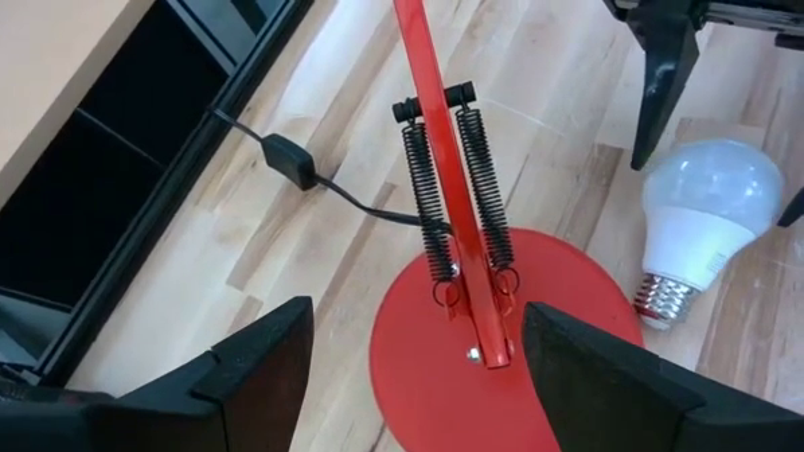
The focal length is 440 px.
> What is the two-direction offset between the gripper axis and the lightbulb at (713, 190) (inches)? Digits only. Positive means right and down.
(6.1, -0.4)
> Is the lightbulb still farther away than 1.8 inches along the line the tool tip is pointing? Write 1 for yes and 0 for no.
1
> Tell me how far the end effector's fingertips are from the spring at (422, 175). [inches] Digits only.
3.2
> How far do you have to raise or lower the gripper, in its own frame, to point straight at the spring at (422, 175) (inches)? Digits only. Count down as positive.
-0.9
